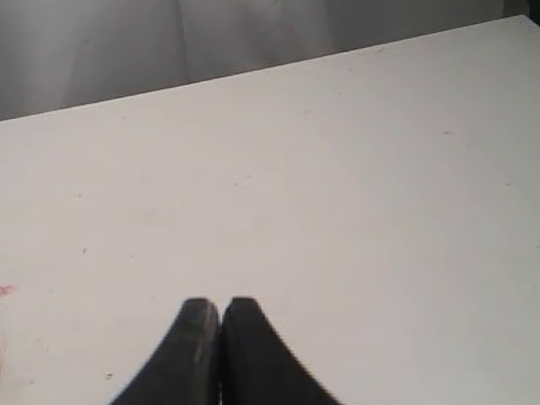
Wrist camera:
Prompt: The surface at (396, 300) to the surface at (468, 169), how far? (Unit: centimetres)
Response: 14.4

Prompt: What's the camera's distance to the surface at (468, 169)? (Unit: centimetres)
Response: 48.7

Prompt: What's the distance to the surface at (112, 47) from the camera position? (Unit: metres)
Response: 0.866

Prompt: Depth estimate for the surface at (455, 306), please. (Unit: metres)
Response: 0.380

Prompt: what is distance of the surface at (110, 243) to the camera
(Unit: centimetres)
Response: 47.3

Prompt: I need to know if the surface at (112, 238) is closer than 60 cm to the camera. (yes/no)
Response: yes

